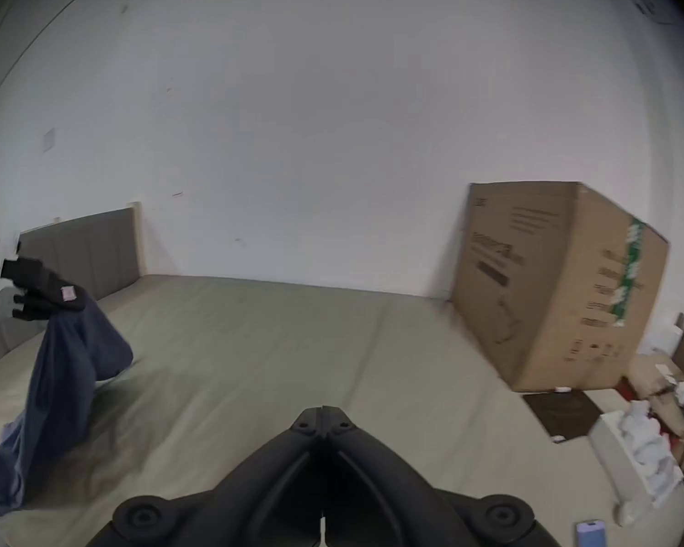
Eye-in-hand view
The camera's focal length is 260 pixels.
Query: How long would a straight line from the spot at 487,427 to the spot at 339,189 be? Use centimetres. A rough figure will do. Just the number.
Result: 91
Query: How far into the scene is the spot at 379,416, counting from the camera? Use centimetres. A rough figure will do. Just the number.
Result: 44
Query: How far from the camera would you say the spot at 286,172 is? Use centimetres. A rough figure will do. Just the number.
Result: 98
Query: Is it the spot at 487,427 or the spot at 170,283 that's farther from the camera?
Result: spot at 170,283
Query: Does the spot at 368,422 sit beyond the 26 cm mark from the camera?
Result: yes
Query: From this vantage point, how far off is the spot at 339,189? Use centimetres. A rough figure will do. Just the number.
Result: 99
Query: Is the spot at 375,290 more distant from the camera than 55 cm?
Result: yes
